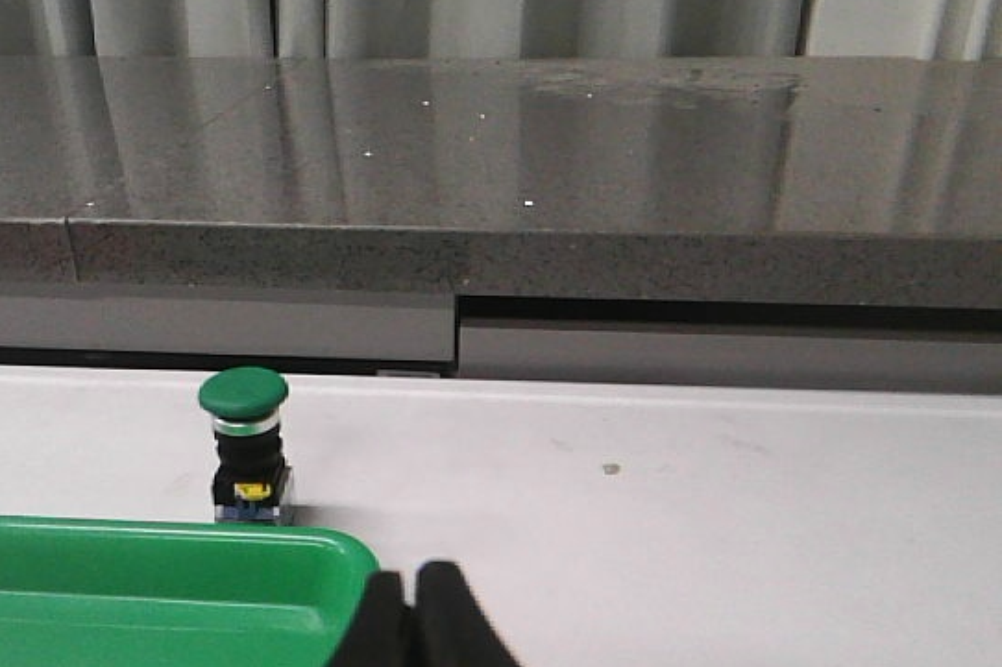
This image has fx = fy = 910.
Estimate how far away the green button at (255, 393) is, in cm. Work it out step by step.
True span ≈ 3.7 cm
Edge pixels: (198, 393), (287, 393)
Apparent span = 287 - 198 = 89 px
Depth = focal length × true span / apparent span = 910 × 3.7 / 89 = 37.8 cm
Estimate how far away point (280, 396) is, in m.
0.385
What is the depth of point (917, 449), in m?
0.477
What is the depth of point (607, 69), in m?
0.939
